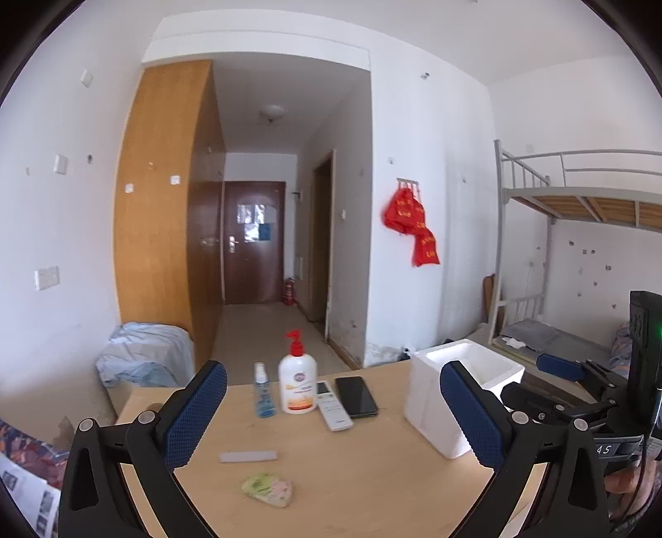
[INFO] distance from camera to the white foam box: 0.43 m.
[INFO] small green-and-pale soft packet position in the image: x=268, y=489
